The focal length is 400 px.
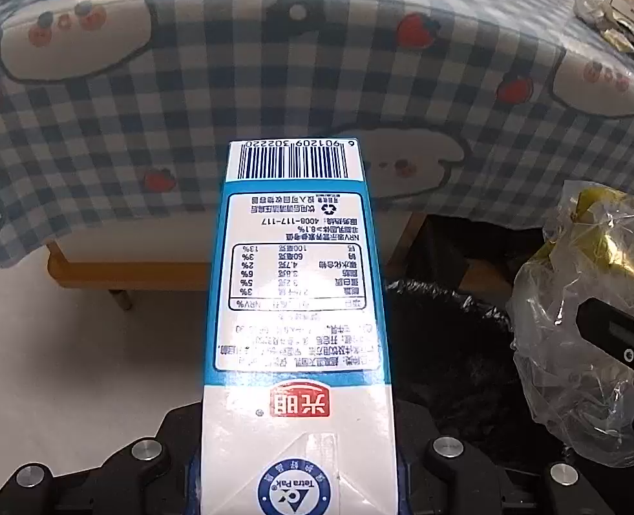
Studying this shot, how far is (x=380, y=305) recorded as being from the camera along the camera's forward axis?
9.3cm

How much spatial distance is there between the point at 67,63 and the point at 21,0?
0.089 metres

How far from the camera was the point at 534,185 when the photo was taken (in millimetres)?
297

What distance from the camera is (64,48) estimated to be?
168mm

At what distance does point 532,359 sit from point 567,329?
0.075 feet

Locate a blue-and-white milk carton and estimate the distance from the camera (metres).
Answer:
[295,322], 0.089 metres

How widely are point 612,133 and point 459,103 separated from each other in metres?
0.147

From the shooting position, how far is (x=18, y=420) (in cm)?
42.9

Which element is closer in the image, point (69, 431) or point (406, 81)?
point (406, 81)

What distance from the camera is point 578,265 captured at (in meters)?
0.150

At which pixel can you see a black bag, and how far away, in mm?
[454,346], 344 mm

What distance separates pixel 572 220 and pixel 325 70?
6.02 inches

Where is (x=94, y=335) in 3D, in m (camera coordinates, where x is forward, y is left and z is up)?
(0.524, 0.335, -0.114)

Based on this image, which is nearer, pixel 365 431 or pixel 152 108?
pixel 365 431

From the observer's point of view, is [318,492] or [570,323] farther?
[570,323]

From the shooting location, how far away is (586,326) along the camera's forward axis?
14.1cm

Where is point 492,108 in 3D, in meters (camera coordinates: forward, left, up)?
(0.234, -0.118, 0.100)

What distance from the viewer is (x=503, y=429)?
1.060 ft

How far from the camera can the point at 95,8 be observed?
158 millimetres
